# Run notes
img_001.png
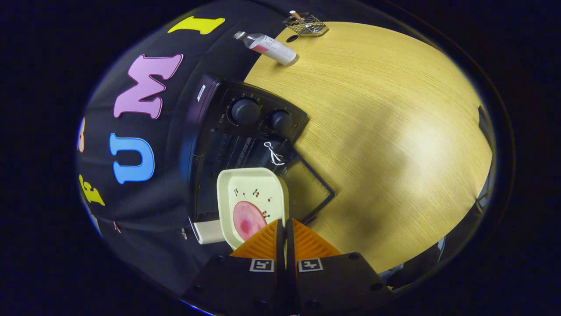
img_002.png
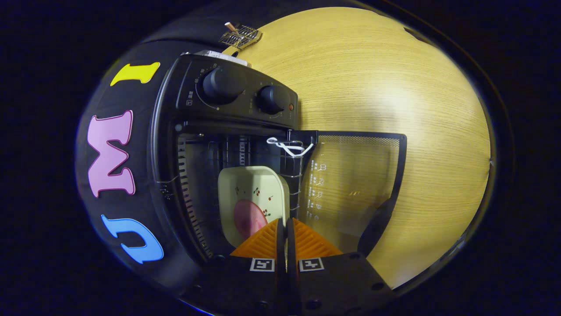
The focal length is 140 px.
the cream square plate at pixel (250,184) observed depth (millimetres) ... 195
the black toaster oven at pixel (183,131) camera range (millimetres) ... 82
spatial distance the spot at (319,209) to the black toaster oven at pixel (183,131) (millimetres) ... 211
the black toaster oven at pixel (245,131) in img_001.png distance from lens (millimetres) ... 193
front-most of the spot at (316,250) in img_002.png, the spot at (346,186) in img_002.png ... spot at (316,250) in img_002.png
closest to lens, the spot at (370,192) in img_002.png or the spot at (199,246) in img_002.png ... spot at (199,246) in img_002.png
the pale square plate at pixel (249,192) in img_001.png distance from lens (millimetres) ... 200
